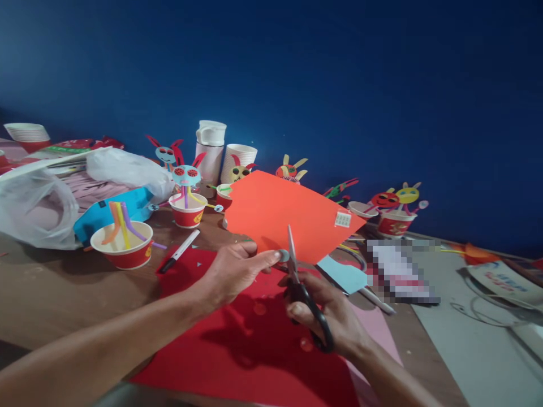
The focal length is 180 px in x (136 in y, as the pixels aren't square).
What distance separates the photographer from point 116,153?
0.276 meters

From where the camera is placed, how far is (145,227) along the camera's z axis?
0.816ft

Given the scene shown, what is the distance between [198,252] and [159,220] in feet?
0.449

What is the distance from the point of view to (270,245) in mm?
231

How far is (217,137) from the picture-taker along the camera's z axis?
15.12 inches

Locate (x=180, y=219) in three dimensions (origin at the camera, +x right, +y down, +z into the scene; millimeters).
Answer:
(-204, 48, 368)

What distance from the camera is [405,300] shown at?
378 mm

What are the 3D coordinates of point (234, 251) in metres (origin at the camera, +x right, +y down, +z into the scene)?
(-0.046, 0.078, 0.212)

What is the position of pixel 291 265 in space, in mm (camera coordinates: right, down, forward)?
(23, 101, 224)

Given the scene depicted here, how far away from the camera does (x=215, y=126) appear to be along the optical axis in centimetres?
36.5

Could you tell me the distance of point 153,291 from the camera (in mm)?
240

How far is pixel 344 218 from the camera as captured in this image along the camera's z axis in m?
0.256

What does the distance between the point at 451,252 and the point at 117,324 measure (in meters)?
0.727

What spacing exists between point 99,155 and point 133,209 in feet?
0.448

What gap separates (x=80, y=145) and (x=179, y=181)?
1.430 ft

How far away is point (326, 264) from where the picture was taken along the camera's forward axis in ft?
1.262

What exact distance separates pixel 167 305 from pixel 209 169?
14.70 inches
